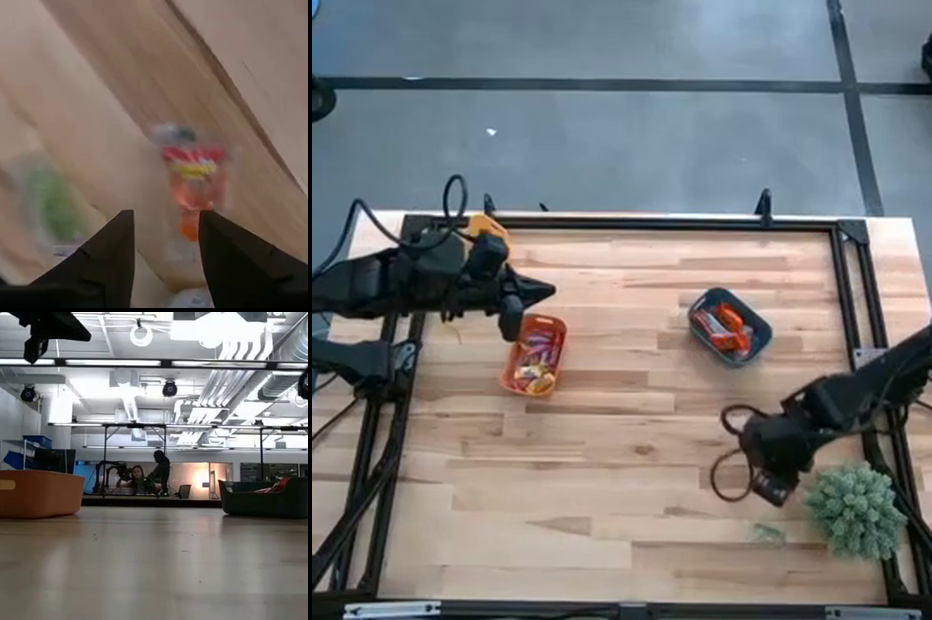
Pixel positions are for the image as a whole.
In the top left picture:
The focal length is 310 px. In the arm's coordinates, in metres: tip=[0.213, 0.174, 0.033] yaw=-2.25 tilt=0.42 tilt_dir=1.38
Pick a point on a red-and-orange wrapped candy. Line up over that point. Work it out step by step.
Red-and-orange wrapped candy: at (193, 179)
Where the gripper would land: (197, 171)
Error right in the picture ≈ -0.001 m
Error up in the picture ≈ -0.005 m
Picture right, in the arm's axes = (cos(yaw), sin(yaw)) = (cos(-2.25), sin(-2.25)) = (-0.628, -0.778)
Picture up, in the arm's axes = (-sin(yaw), cos(yaw)) = (0.778, -0.628)
Move = error right * picture right + error up * picture up = -0.001 * (-0.628, -0.778) + (-0.005) * (0.778, -0.628) = (-0.003, 0.004) m
Goal = tip + move = (0.213, 0.174) + (-0.003, 0.004) = (0.210, 0.178) m
Length of the move = sqrt((-0.003)^2 + 0.004^2) = 0.005 m
Lined up before the move (within 0.02 m)? 0.005 < 0.02, so yes
